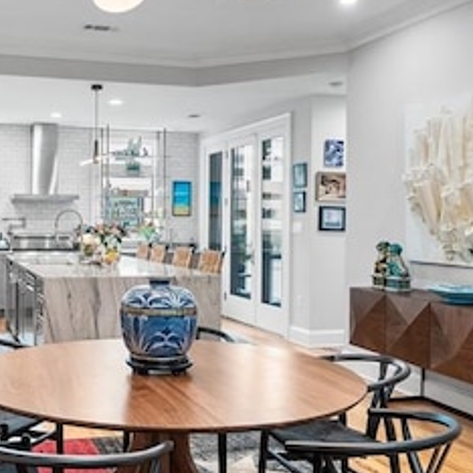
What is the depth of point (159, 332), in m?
2.410
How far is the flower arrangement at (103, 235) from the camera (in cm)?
586.3
